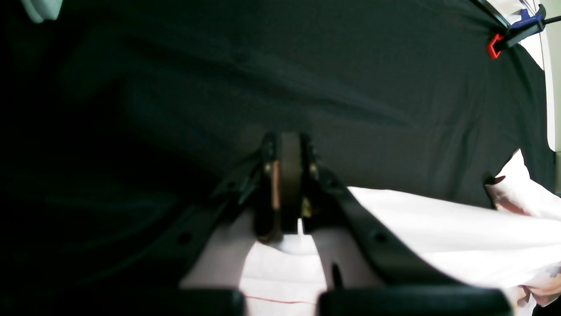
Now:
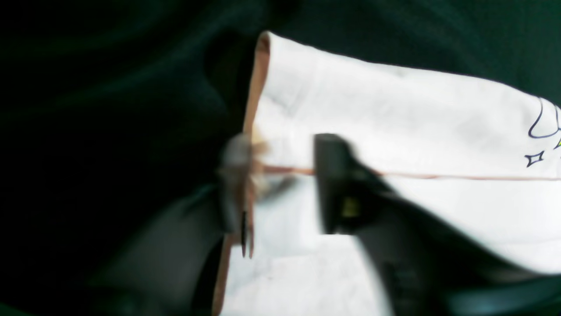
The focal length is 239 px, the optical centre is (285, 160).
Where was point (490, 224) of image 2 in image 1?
out of view
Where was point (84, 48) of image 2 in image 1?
[104, 240]
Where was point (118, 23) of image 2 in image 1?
[129, 223]
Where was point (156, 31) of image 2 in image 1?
[153, 225]
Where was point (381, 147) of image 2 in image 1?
[296, 283]
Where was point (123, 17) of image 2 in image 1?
[133, 220]
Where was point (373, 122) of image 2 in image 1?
[289, 269]
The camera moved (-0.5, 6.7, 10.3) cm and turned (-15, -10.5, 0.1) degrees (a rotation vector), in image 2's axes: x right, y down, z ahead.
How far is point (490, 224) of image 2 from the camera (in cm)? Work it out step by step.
In image 1: out of view, so can't triangulate
Depth ≈ 18.3 cm
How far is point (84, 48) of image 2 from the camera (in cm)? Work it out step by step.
In image 1: (104, 240)
Lens distortion: small
Without the rotation = (104, 240) rotated by (15, 10.5, -0.1) degrees = (172, 170)
Disparity in y = 170 − 48 = 122 px
Pixels from centre = 170 − 160 = 10 px
Depth = (focal length × move down − pixels from centre × move ahead) / disparity = (239 × 6.7 − 10 × 10.3) / 122 = (1601.3 − 103) / 122 = 1498.3 / 122 = 12.3 cm
